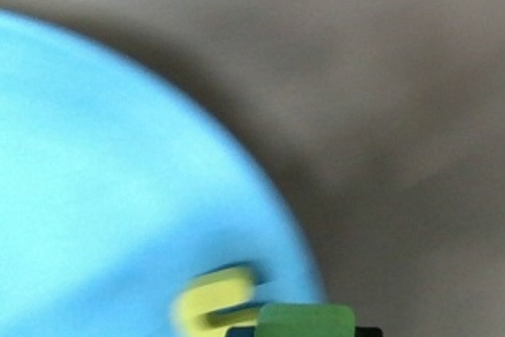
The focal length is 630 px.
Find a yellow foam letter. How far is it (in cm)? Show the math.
Position in the image: (211, 308)
Edge pixels: (179, 334), (254, 280)
Size in the image = √((254 - 179)² + (334 - 280)²) = 92 px
Actual size ≈ 2.8 cm
Distance = focal length · actual size / size in the image = 630 · 2.8 / 92 = 19.2 cm
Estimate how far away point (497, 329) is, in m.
0.204
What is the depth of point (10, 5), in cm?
16.4
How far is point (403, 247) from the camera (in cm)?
19.3
